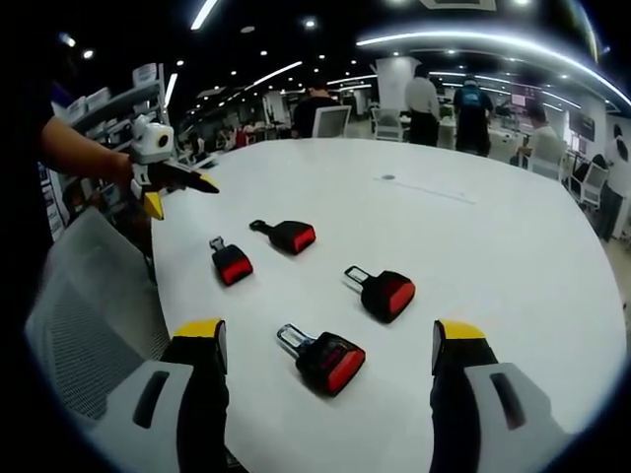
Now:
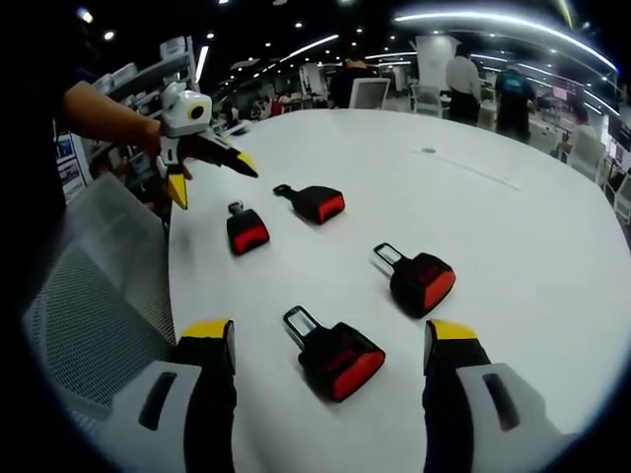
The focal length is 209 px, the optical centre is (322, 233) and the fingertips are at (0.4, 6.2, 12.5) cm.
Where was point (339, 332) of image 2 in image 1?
[325, 339]
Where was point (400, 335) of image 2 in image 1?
[375, 337]
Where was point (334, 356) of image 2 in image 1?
[324, 358]
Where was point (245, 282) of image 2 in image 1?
[237, 309]
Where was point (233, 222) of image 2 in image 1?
[217, 257]
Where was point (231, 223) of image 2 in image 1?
[216, 258]
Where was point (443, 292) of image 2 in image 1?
[406, 300]
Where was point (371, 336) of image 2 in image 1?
[350, 341]
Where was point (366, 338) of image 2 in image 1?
[347, 341]
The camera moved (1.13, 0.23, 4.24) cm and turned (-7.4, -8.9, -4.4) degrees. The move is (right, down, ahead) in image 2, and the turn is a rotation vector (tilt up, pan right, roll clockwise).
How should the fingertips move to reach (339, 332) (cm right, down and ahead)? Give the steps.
Match in image 1: (325, 339)
Lens distortion: too large to triangulate
Estimated depth ≈ 13.6 cm
Right of the camera ≈ 1.2 cm
Down from the camera ≈ 7.0 cm
Offset = (right, down, depth) - fingertips = (1.2, 7.0, 13.6) - (0.4, 6.2, 12.5) = (0.8, 0.8, 1.1) cm
Is that point where the fingertips would close? maybe
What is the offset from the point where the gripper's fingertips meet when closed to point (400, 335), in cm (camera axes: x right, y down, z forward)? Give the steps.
Match in image 1: (375, 337)
Lens distortion: large, but it mostly cancels out here
Without the rotation = (375, 337) rotated by (7.4, 8.9, 4.4) degrees = (400, 314)
Shift in y = 314 - 335 = -21 px
Pixels from centre = 314 - 233 = 81 px
Depth = (focal length × move down - pixels from centre × move ahead) / shift = (209 × 0.23 - 81 × 4.24) / (-21) = (48.07 - 343.44) / (-21) = -295.37 / (-21) = 14.1 cm
Right of the camera ≈ 6.1 cm
Down from the camera ≈ 8.0 cm
Offset = (right, down, depth) - fingertips = (6.1, 8.0, 14.1) - (0.4, 6.2, 12.5) = (5.7, 1.8, 1.6) cm
Is that point where the fingertips would close? no
